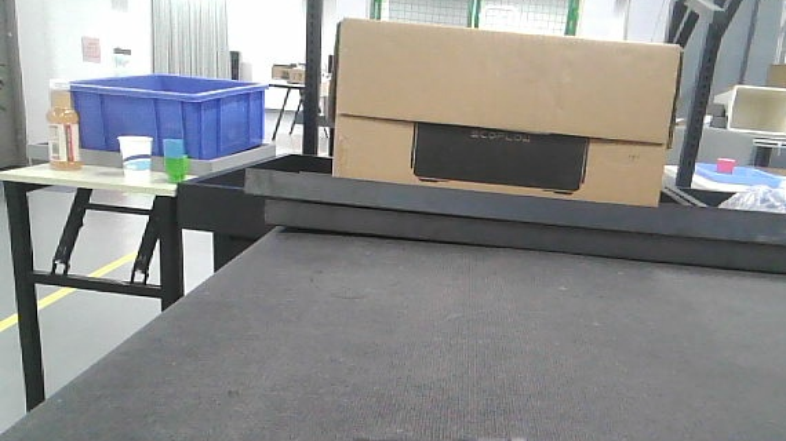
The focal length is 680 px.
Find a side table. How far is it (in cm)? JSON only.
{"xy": [84, 177], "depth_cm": 139.1}
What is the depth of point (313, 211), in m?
0.96
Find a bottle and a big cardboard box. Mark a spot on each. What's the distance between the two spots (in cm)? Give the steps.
Bottle: at (64, 128), depth ≈ 139.8 cm
Big cardboard box: at (504, 108), depth ≈ 93.0 cm
Offset across the image ≈ 84.6 cm
Depth offset = 139.8 − 93.0 = 46.8 cm
Total distance = √(offset across the image² + depth offset²) = √(84.6² + 46.8²) = 96.7 cm
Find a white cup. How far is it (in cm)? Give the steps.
Location: (135, 153)
Opposite edges: (135, 135), (135, 179)
Span in pixels = 179 − 135 = 44 px
True span ≈ 9.1 cm
Distance = focal length × true span ÷ span in pixels = 680 × 9.1 ÷ 44 = 140.6 cm
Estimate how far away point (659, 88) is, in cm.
93.4
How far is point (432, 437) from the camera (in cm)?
46.6
